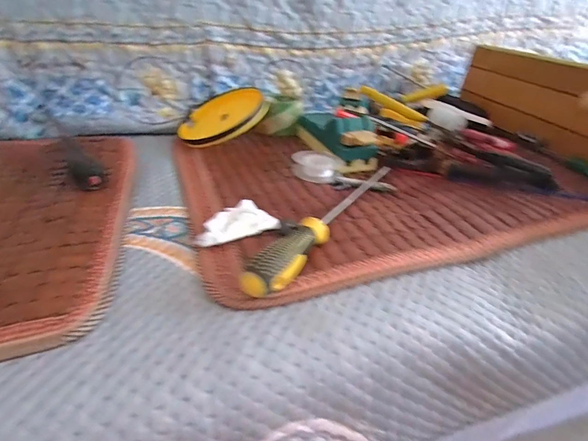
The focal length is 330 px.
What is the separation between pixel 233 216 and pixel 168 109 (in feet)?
1.260

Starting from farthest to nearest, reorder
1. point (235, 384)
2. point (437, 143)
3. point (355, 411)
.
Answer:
point (437, 143) → point (355, 411) → point (235, 384)

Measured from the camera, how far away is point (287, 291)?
0.872ft

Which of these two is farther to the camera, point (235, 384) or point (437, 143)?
point (437, 143)

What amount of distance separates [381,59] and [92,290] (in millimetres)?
677

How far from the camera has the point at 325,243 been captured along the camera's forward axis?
31.4 centimetres

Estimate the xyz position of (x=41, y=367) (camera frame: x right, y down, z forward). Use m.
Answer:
(-0.162, 0.094, 0.204)

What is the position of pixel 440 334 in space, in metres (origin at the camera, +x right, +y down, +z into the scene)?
(0.110, 0.087, 0.258)

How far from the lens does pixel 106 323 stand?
0.234 m

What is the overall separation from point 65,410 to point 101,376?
0.024m

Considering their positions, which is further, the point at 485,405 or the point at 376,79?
the point at 376,79

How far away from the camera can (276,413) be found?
0.700ft

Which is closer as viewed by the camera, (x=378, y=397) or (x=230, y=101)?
(x=378, y=397)

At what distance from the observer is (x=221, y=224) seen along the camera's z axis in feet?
1.058

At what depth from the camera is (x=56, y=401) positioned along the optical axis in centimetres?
18.6

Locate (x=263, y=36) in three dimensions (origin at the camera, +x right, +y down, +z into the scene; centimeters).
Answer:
(-5.8, -33.7, 60.7)

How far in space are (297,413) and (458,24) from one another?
80.9 centimetres

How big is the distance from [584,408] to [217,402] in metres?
0.410

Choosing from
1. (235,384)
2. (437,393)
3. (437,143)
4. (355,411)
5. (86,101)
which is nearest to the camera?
(235,384)

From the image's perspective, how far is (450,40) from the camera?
72.4cm

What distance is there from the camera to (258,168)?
46.0 cm

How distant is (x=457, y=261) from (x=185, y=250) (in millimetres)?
257

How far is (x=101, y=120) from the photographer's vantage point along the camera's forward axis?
1.886 feet
